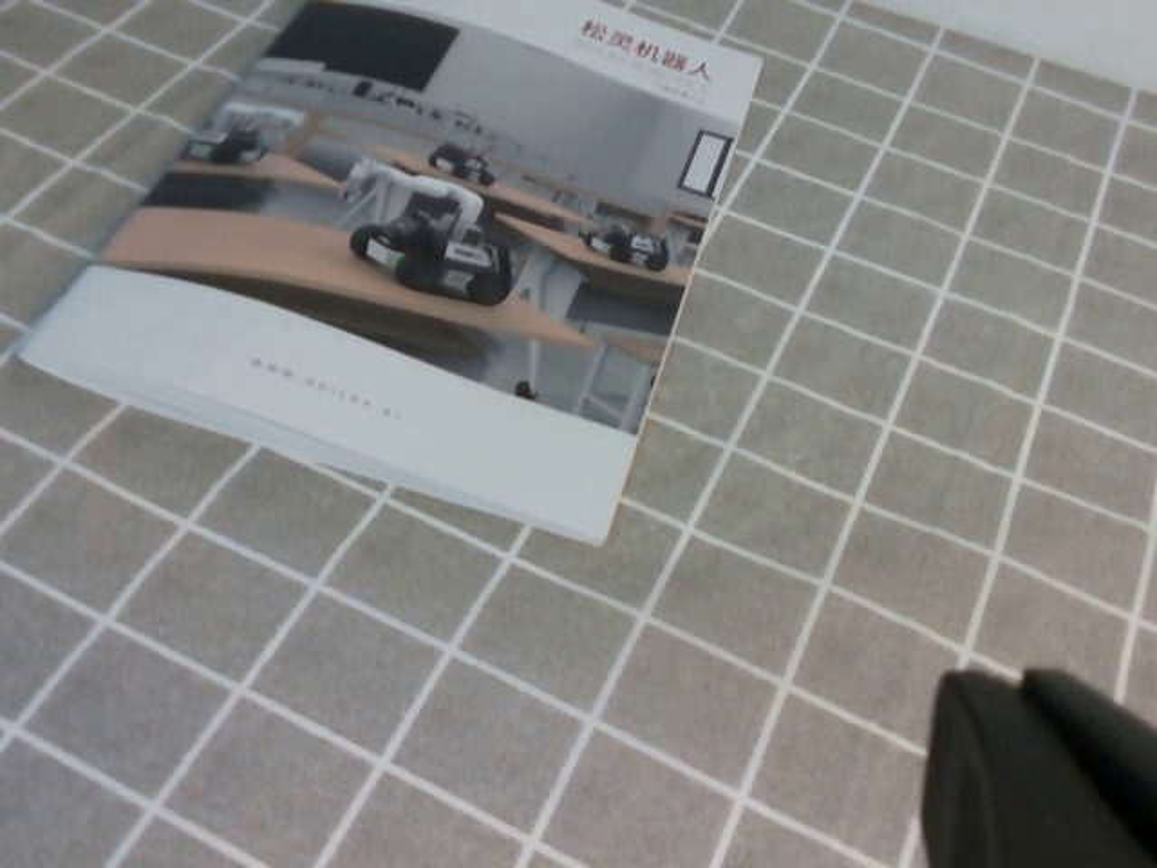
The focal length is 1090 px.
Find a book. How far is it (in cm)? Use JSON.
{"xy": [404, 272], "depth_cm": 41.2}
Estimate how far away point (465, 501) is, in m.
0.366
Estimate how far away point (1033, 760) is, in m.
0.094
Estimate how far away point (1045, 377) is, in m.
0.427
